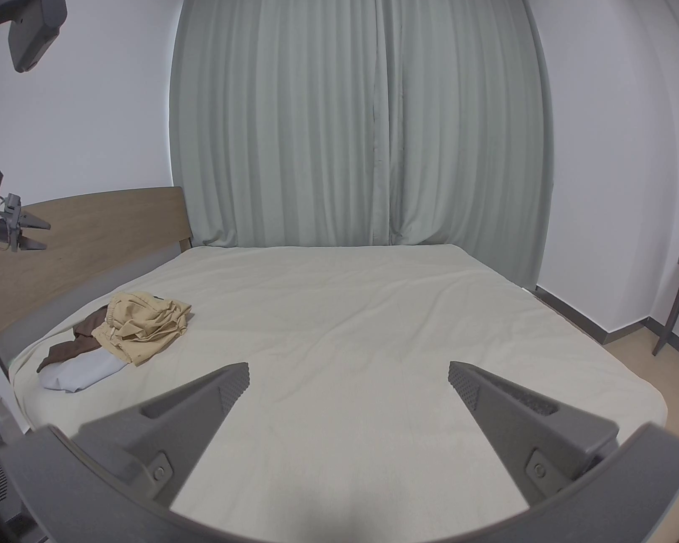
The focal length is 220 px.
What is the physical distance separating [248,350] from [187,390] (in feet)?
1.702

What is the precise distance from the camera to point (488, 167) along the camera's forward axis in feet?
3.895

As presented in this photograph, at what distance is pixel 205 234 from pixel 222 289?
0.854 m

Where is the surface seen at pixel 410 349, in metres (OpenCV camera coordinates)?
(0.173, 0.193, 0.504)

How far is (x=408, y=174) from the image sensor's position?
1276 mm

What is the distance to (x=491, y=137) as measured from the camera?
1.105 meters

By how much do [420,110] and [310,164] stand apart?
0.791 m

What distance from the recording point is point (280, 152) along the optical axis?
4.260 ft

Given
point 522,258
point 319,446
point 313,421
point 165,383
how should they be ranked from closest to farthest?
1. point 319,446
2. point 313,421
3. point 165,383
4. point 522,258

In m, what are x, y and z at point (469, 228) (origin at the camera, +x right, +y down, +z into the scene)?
(0.926, -0.294, 1.378)

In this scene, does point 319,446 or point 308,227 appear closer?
point 319,446

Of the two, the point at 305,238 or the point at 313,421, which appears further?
the point at 305,238

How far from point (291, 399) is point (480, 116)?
1.758 metres

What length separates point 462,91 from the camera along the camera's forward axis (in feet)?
3.311

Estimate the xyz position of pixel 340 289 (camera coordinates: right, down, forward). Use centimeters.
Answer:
(0.3, 7.0, 84.7)

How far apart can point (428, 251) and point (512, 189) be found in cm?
80.4

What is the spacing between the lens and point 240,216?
4.776ft

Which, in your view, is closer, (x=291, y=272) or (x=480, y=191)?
(x=291, y=272)

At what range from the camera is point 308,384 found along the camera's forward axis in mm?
425

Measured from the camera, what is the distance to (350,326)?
61.1 cm

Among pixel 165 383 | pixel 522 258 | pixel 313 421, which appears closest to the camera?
pixel 313 421

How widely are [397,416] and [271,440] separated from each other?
0.222 metres

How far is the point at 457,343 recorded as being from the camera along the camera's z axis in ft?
1.659
